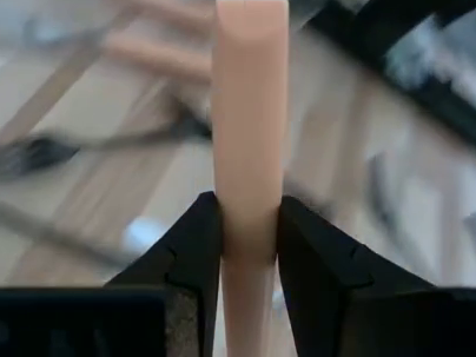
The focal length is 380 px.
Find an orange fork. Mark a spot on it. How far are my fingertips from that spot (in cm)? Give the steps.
Where the fingertips would meet: pixel (246, 212), depth ≈ 10.9 cm
Orange fork: pixel (250, 120), depth ≈ 9.2 cm
Forward = object depth - fingertip depth = 9.2 - 10.9 = -1.7 cm
Right of the fingertips ≈ -0.1 cm
Down from the fingertips ≈ -2.5 cm
Total distance = √(forward² + right² + down²) = √((-1.7)² + (-0.1)² + (-2.5)²) = 3.0 cm
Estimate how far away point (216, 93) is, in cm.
9.3
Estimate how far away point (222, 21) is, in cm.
8.8
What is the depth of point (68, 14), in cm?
30.1
